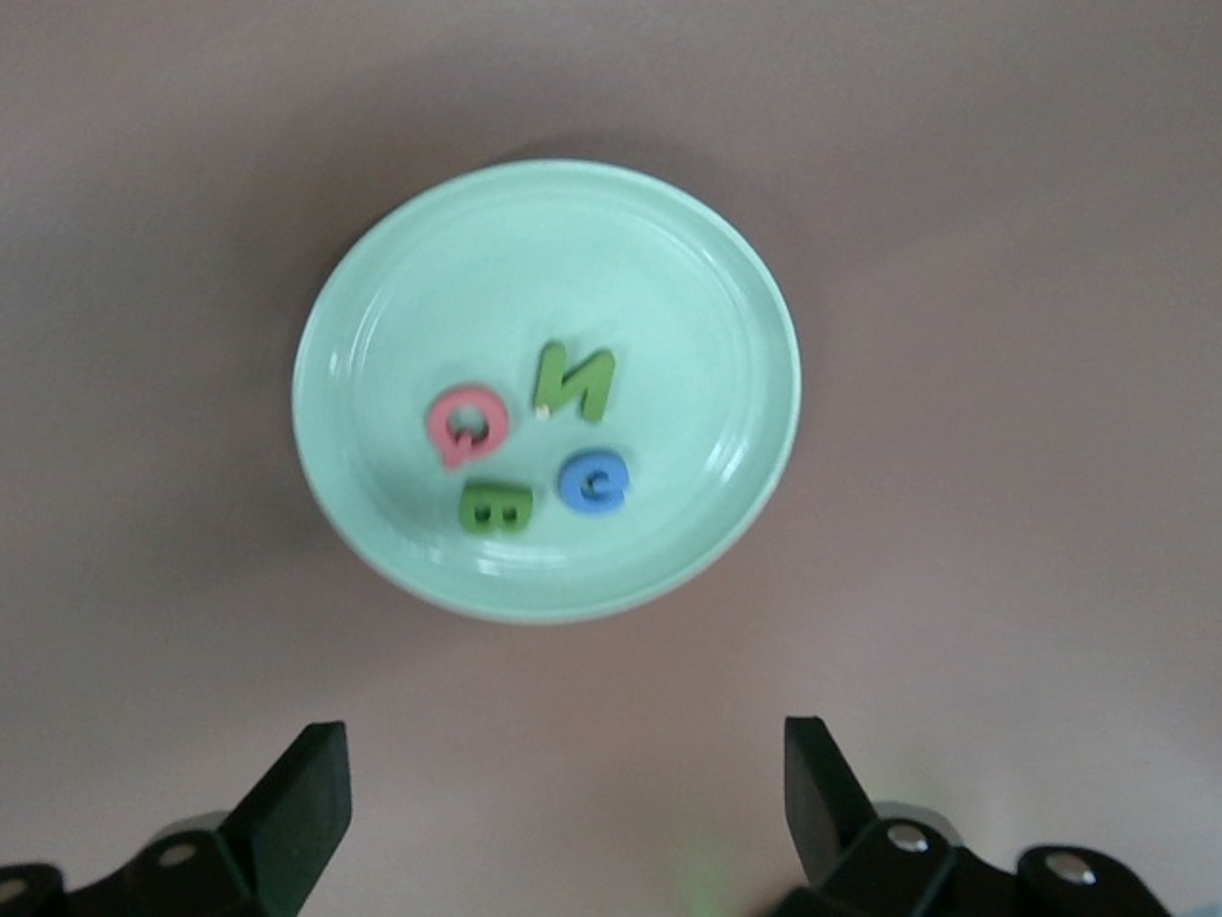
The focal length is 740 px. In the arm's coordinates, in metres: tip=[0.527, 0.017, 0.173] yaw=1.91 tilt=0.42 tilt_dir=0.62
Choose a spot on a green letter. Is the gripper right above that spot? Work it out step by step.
Green letter: at (558, 386)
Where the gripper would land: (533, 406)
Error right in the image ≈ 0.010 m
Error up in the image ≈ 0.008 m
Image right, in the arm's axes = (cos(yaw), sin(yaw)) = (cos(1.91), sin(1.91)) = (-0.333, 0.943)
Image up, in the arm's axes = (-sin(yaw), cos(yaw)) = (-0.943, -0.333)
Move = error right * image right + error up * image up = 0.010 * (-0.333, 0.943) + 0.008 * (-0.943, -0.333) = (-0.011, 0.007) m
Target = tip + move = (0.527, 0.017) + (-0.011, 0.007) = (0.516, 0.024) m
Distance to move = sqrt((-0.011)^2 + 0.007^2) = 0.013 m
Lined up (within 0.02 m)? 0.013 < 0.02, so yes
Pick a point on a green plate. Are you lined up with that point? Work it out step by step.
Green plate: at (587, 258)
Where the gripper would land: (533, 406)
Error right in the image ≈ 0.024 m
Error up in the image ≈ 0.059 m
Image right, in the arm's axes = (cos(yaw), sin(yaw)) = (cos(1.91), sin(1.91)) = (-0.333, 0.943)
Image up, in the arm's axes = (-sin(yaw), cos(yaw)) = (-0.943, -0.333)
Move = error right * image right + error up * image up = 0.024 * (-0.333, 0.943) + 0.059 * (-0.943, -0.333) = (-0.064, 0.003) m
Target = tip + move = (0.527, 0.017) + (-0.064, 0.003) = (0.463, 0.020) m
Distance to move = sqrt((-0.064)^2 + 0.003^2) = 0.064 m
Lined up (within 0.02 m)? 0.064 >= 0.02, so no
